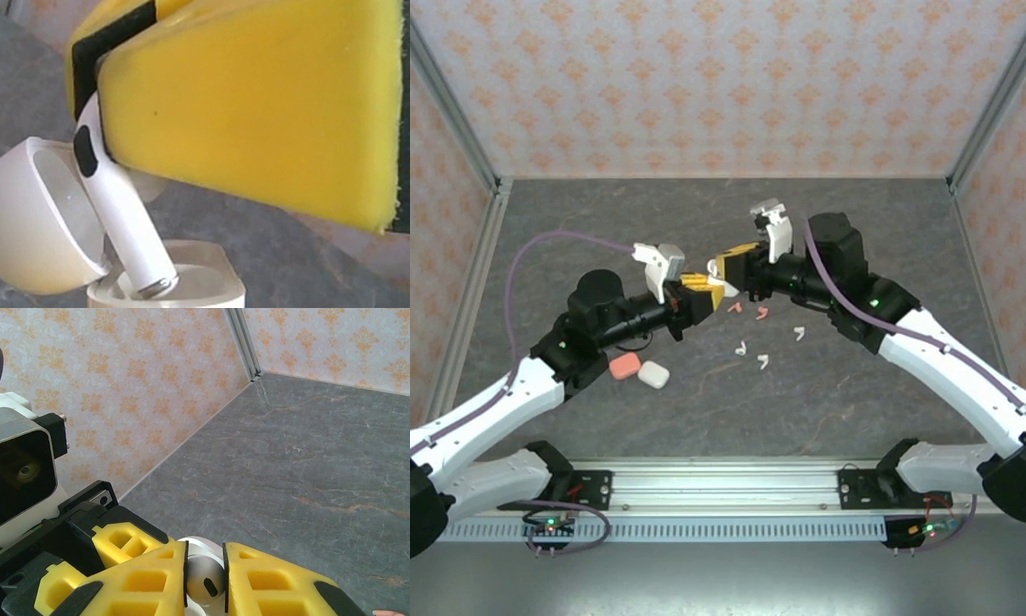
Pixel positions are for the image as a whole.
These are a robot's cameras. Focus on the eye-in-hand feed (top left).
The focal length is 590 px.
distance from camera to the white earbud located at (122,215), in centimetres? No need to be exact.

8 cm

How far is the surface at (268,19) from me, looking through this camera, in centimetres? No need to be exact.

7 cm

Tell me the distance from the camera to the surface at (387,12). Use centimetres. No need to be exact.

7 cm

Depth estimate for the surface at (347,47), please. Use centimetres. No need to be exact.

7 cm

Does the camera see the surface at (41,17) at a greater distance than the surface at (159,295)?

Yes

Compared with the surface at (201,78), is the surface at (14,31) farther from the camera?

Yes

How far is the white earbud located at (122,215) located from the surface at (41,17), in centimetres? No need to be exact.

83 cm

